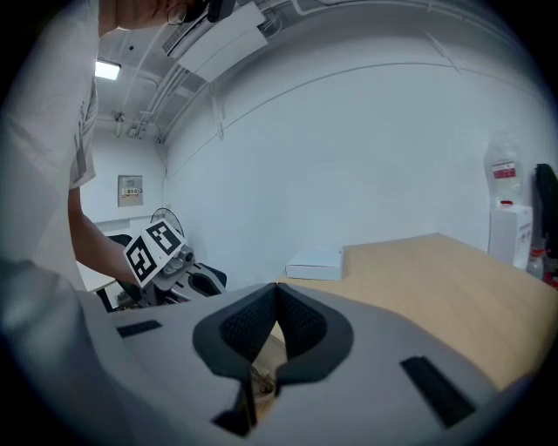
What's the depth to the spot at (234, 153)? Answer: 1.195 m
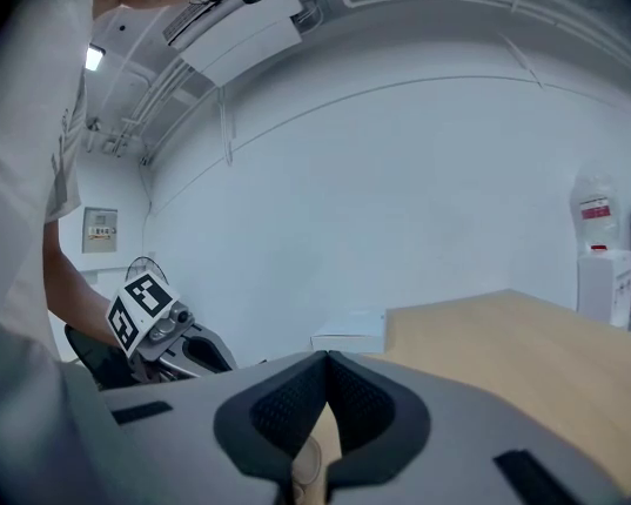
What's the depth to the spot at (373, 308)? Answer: 0.906 m
